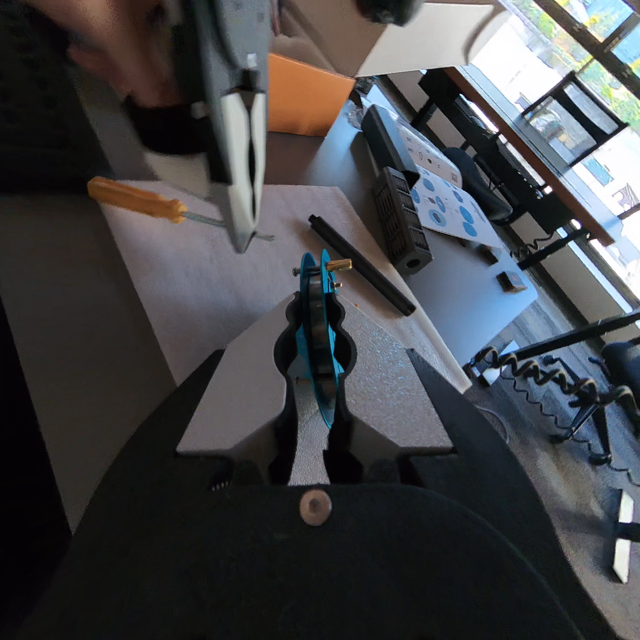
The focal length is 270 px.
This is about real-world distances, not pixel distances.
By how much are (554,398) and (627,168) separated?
7.160ft

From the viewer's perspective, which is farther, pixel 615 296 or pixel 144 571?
pixel 615 296

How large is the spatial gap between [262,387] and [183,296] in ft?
0.52

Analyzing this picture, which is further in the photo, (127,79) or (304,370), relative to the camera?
(304,370)

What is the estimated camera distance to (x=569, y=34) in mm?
2300

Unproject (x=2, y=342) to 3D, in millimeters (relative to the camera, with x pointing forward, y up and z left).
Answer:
(149, -12, 177)

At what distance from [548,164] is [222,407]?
147.9 centimetres

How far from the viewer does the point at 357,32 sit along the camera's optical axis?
0.37 metres

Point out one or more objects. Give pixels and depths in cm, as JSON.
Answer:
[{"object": "grey mat", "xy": [194, 284], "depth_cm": 21.4}, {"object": "black slotted box", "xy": [401, 221], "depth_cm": 35.8}, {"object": "blue two-plate disc", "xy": [305, 277], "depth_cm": 14.7}, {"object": "screwdriver", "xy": [135, 199], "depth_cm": 17.8}, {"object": "printed sheet", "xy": [446, 204], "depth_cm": 52.9}, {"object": "black bar", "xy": [360, 263], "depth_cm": 30.6}]

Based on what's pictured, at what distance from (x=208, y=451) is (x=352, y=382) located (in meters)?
0.04

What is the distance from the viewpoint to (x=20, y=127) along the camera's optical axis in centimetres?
18.9

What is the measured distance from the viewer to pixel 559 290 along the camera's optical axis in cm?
262.1

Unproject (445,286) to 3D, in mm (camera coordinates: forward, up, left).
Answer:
(404, 50, -188)

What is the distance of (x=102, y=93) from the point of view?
0.27 metres

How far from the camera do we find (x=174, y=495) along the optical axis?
2.18 inches

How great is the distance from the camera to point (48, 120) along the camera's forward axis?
7.91 inches

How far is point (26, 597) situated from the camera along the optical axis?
0.12m

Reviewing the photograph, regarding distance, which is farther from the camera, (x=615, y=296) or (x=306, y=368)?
(x=615, y=296)
